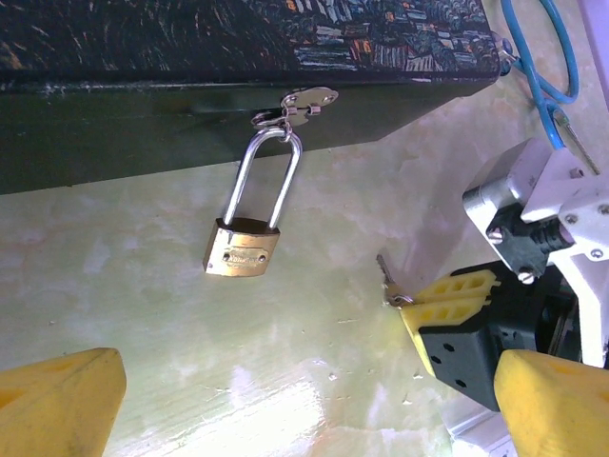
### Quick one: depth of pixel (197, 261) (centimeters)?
17.6cm

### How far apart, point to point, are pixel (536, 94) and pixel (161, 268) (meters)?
0.386m

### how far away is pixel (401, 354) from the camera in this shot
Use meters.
0.232m

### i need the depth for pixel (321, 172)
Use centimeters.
22.5cm

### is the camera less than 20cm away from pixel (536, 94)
no

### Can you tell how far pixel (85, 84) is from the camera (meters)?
0.085m

